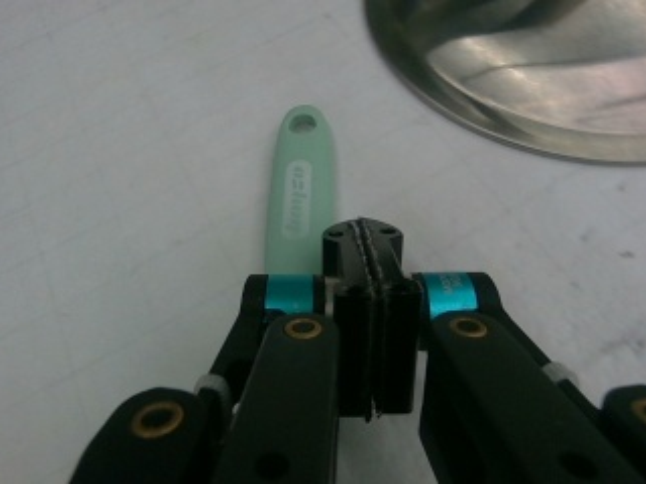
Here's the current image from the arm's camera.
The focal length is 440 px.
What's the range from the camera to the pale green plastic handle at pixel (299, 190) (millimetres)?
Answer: About 123 millimetres from the camera.
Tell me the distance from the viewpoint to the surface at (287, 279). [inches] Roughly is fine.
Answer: Its depth is about 3 inches.
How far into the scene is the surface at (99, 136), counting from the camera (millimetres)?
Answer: About 144 millimetres.
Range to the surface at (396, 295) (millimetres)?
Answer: Looks like 71 millimetres.
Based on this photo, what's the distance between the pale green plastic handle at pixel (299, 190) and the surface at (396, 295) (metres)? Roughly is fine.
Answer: roughly 0.06 metres
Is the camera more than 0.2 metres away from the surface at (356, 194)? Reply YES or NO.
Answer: NO
